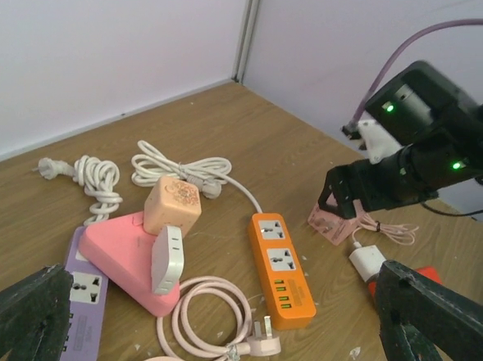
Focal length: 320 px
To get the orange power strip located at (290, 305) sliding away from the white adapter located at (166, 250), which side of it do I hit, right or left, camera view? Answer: left
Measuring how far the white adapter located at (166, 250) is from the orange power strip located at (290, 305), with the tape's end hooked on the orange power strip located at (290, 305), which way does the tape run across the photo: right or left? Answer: left
